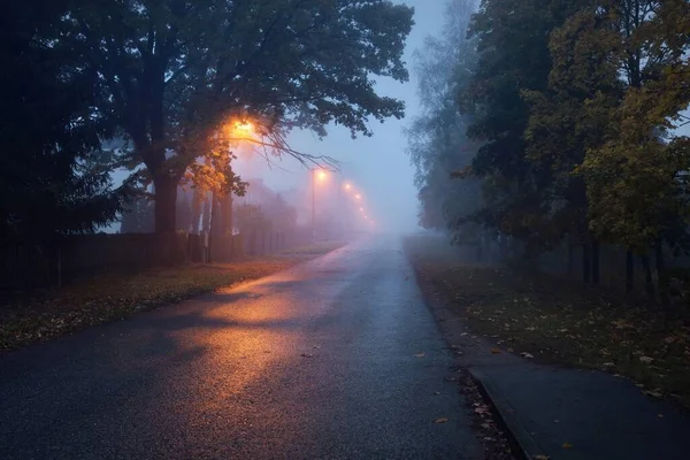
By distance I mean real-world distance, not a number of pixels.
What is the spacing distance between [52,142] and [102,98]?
257 inches

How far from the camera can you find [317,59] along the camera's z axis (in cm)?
2244

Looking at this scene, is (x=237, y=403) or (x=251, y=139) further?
(x=251, y=139)

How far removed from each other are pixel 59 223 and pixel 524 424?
1264cm

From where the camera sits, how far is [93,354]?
27.1ft

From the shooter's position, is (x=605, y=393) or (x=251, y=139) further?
(x=251, y=139)

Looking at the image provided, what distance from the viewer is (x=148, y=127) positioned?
2347cm

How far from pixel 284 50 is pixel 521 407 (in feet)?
55.0

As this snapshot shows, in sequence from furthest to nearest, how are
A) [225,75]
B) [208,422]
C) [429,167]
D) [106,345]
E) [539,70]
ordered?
[429,167] → [225,75] → [539,70] → [106,345] → [208,422]

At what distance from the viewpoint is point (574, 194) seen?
16.3 meters

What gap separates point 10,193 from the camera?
12.6m

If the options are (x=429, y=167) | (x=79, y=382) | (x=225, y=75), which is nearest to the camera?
(x=79, y=382)

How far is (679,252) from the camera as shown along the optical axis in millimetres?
13891

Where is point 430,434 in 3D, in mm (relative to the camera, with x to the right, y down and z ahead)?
(774, 1845, 5156)

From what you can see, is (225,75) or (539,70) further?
(225,75)

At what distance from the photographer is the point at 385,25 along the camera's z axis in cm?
2284

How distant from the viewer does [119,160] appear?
2425cm

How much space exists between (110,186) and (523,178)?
12.7 m

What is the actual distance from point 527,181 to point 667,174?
10.8 metres

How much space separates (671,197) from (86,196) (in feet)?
45.5

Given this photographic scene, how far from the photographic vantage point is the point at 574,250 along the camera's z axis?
2191 centimetres

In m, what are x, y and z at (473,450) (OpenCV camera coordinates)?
(1.08, 1.86, 4.82)

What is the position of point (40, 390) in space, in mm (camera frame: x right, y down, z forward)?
(-3432, 1810, 6438)
